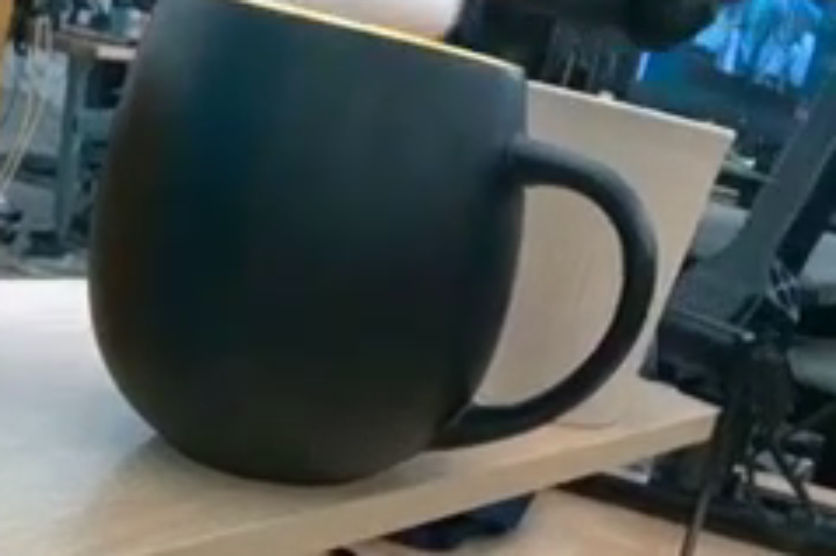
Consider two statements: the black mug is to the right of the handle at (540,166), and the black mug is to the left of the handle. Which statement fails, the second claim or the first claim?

The first claim.

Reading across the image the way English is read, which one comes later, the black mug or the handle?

The handle.

